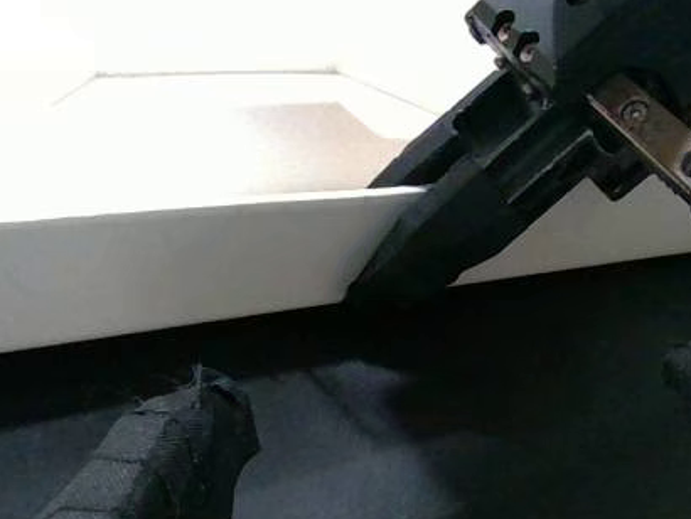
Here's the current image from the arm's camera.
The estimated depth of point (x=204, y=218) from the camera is 164 mm.
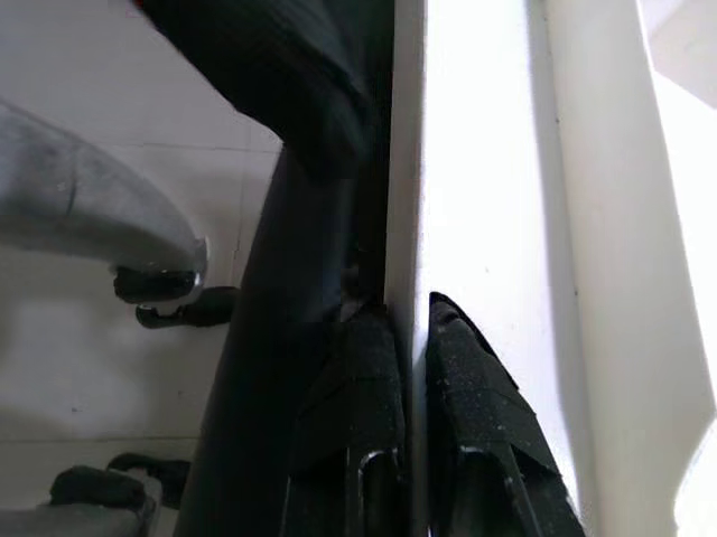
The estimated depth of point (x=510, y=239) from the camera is 151 mm.
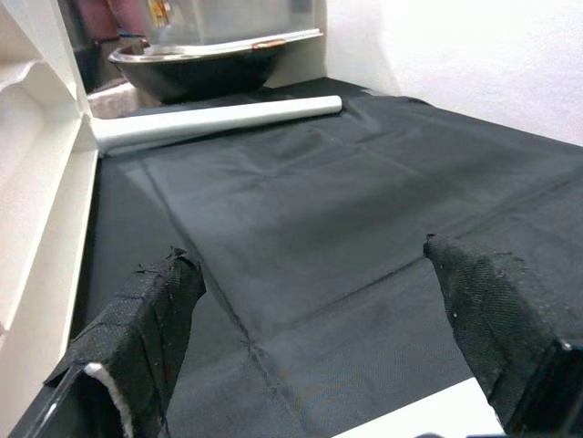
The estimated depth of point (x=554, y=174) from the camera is 390 mm.
